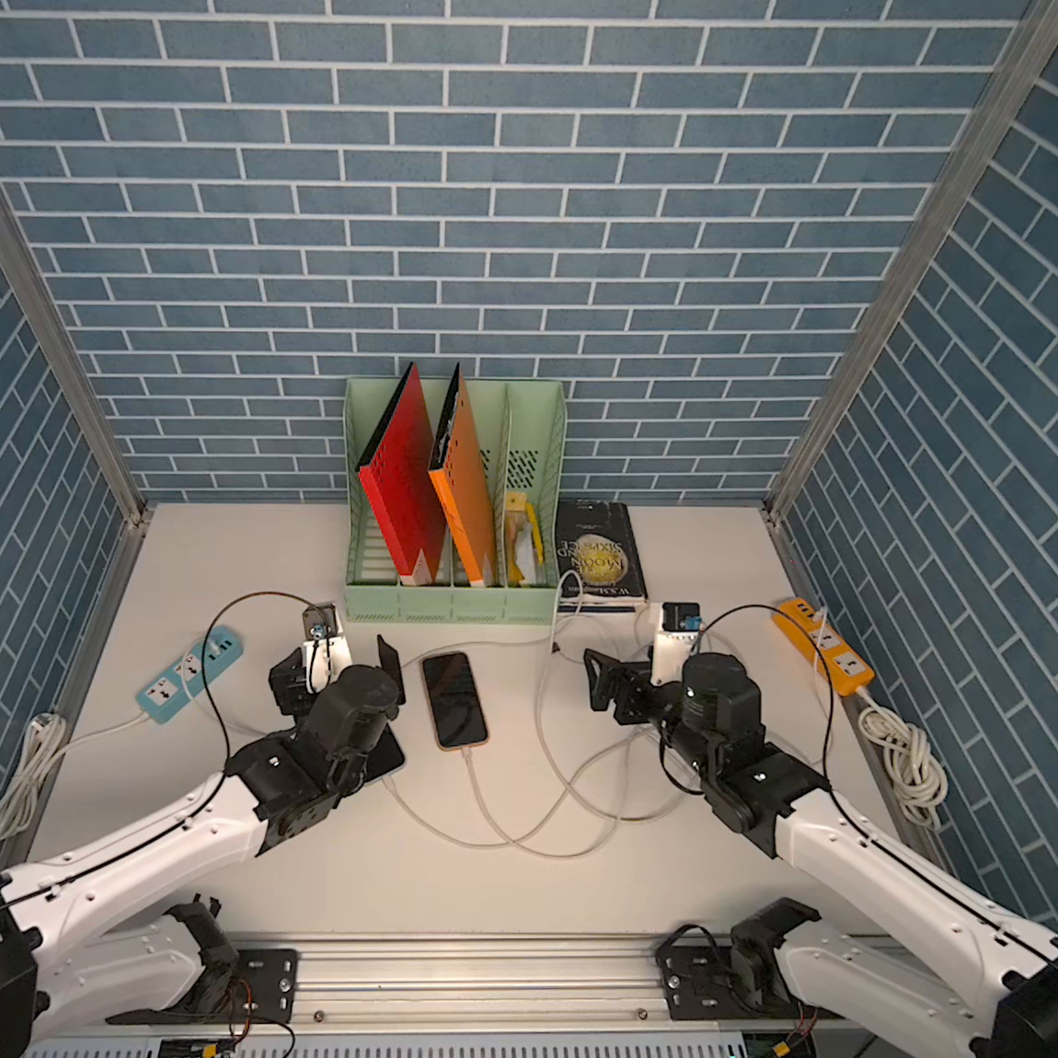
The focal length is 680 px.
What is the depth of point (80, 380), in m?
1.048
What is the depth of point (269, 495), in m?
1.261
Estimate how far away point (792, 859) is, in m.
0.573
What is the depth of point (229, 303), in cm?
97.8
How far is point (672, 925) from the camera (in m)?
0.796
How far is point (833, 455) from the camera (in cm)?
112.9
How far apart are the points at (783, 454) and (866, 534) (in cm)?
22.5
